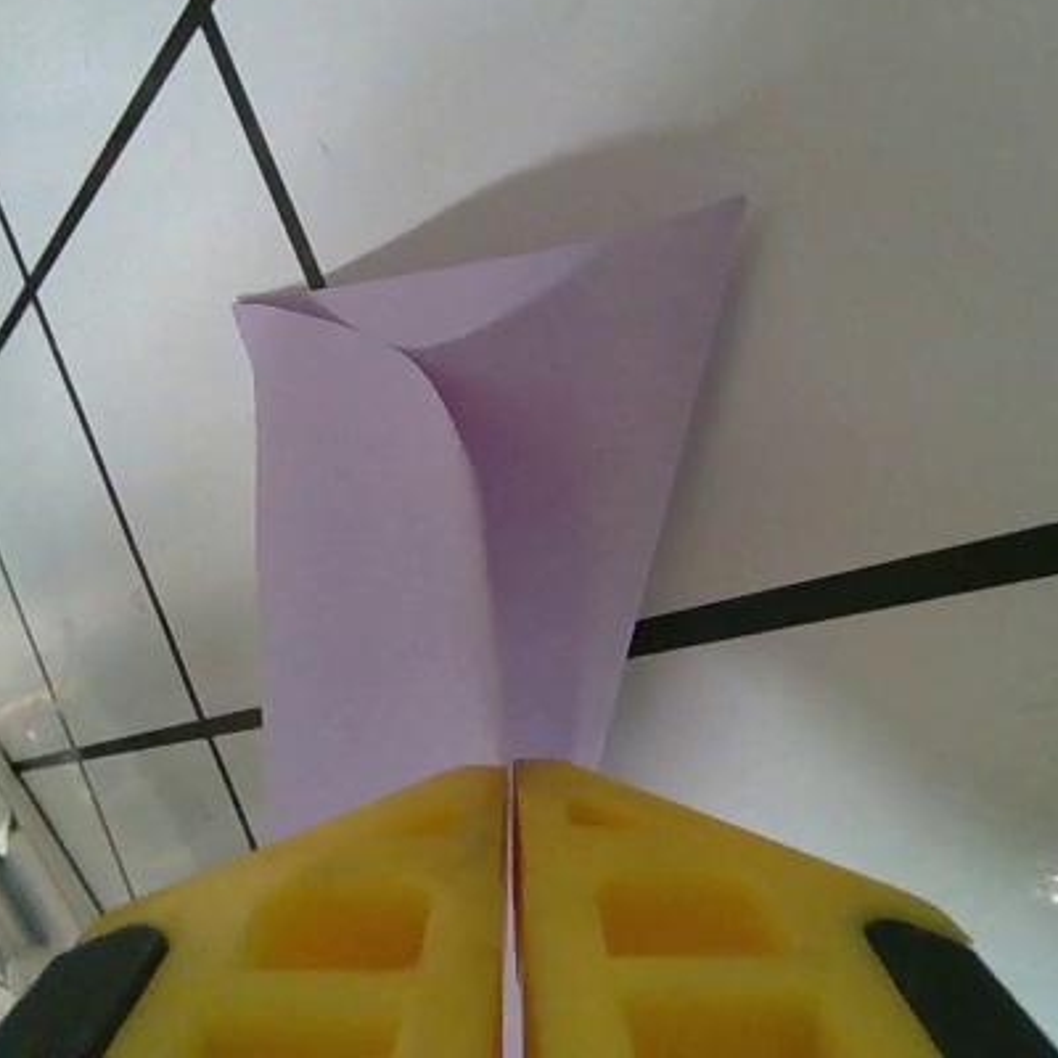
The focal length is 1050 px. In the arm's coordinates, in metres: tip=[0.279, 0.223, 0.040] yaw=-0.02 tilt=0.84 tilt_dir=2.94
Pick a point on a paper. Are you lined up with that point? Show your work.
Paper: at (461, 530)
Going straight down, the gripper lands at: (703, 697)
Gap right in the picture ≈ -0.038 m
Gap up in the picture ≈ 0.008 m
Picture right, in the arm's axes = (cos(yaw), sin(yaw)) = (cos(-0.02), sin(-0.02)) = (1.000, -0.020)
Picture up, in the arm's axes = (-sin(yaw), cos(yaw)) = (0.020, 1.000)
Move = gap right × picture right + gap up × picture up = -0.038 × (1.000, -0.020) + 0.008 × (0.020, 1.000) = (-0.038, 0.009) m
New position = tip + move = (0.279, 0.223) + (-0.038, 0.009) = (0.241, 0.232) m
Distance to move = √((-0.038)² + 0.009²) = 0.039 m
Lined up (within 0.02 m)? 0.039 ≥ 0.02, so no
